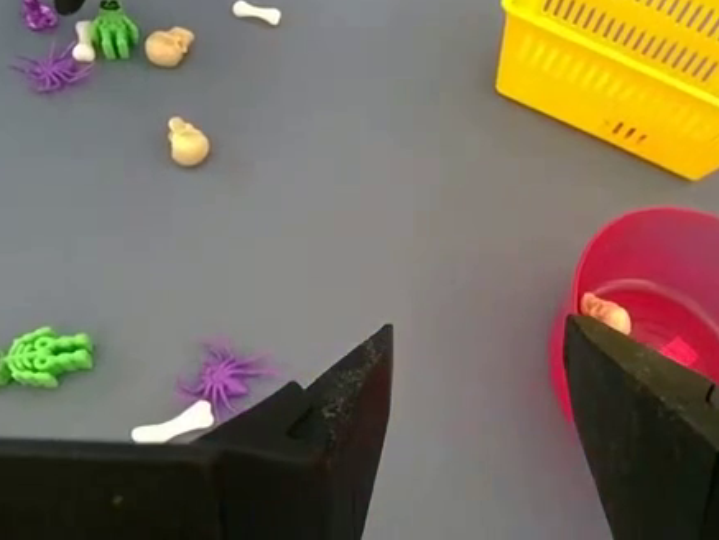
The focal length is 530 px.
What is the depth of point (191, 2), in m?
0.29
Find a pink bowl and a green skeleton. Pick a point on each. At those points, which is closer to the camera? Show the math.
Pink bowl: pixel (711, 292), depth ≈ 24.1 cm
Green skeleton: pixel (45, 356), depth ≈ 17.3 cm
Depths: 17.3 < 24.1
Answer: green skeleton
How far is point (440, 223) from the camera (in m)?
0.25
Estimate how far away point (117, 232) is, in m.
0.21
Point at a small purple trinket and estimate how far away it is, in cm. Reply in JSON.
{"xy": [38, 13], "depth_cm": 26.0}
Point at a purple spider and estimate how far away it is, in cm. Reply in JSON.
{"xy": [56, 71], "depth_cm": 24.6}
